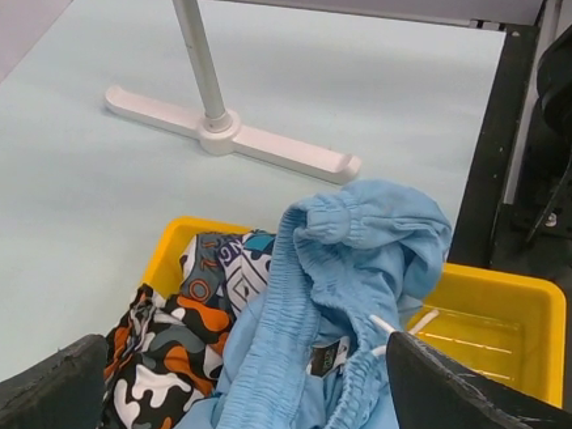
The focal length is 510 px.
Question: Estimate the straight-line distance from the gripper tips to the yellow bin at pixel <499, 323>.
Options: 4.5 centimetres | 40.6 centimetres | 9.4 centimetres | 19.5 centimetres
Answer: 40.6 centimetres

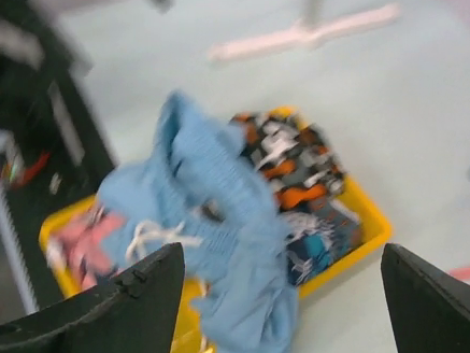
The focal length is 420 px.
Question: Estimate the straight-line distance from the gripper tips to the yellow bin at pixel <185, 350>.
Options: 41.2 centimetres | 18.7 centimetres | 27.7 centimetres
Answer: 41.2 centimetres

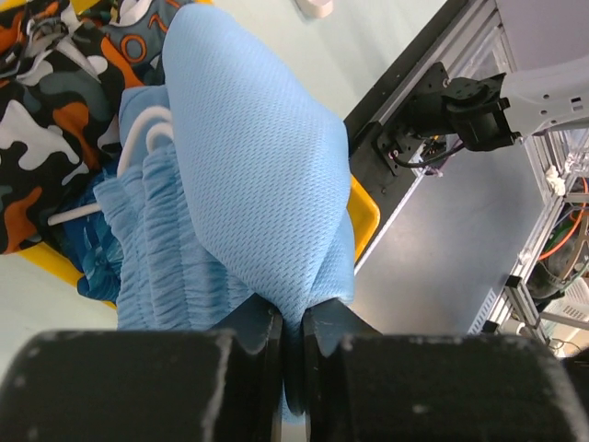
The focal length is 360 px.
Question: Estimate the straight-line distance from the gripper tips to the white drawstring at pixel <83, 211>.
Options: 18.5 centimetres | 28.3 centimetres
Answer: 18.5 centimetres

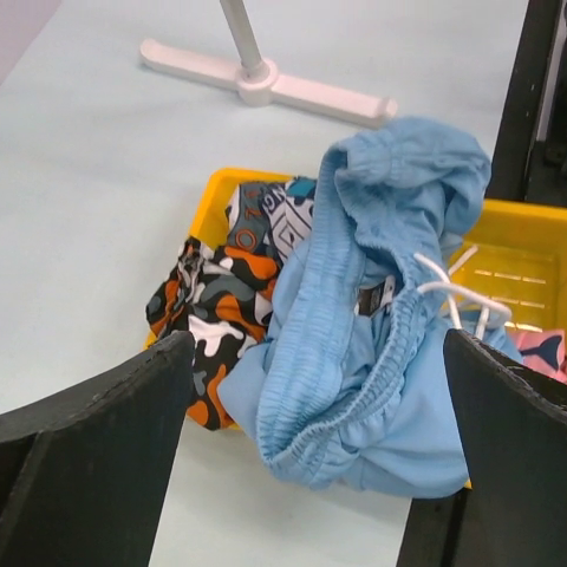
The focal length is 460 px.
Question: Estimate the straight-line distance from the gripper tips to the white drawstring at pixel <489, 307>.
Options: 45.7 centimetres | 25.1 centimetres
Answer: 25.1 centimetres

